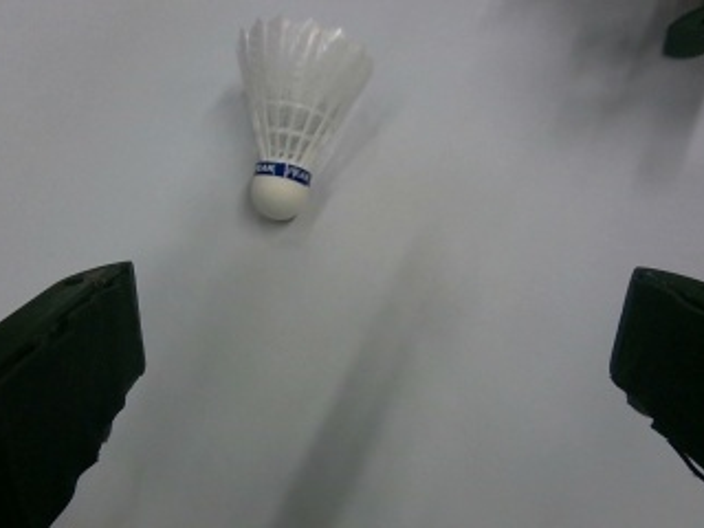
How far from the camera would you say the spot at pixel (476, 273) is? (in inches) A rough figure will do.
=> 9 in
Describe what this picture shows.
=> A white shuttlecock with a blue band lies on a pale surface, with two dark gripper fingers at the left and right edges and a bit of a dark green object at the top right.
Please tell me whether the white feather skirt located at (302, 75) or the spot at pixel (135, 177) is farther from the camera.
=> the spot at pixel (135, 177)
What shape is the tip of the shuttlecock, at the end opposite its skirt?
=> Rounded, like a dome
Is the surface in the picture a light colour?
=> Yes, the surface is a pale whitish grey.
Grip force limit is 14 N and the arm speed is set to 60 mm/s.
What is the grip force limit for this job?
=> 14 N
Distance from the white feather skirt located at (302, 75) to the spot at pixel (84, 445)? (in inches) A rough figure will do.
=> 7 in
